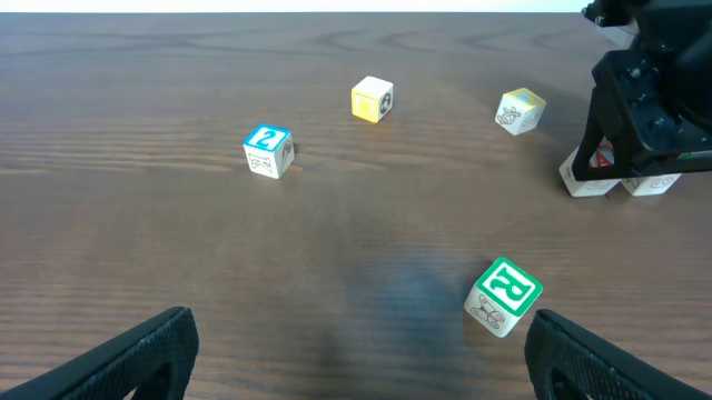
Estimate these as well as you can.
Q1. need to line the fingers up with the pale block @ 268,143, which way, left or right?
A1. left

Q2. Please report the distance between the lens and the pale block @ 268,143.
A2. 11.3 inches

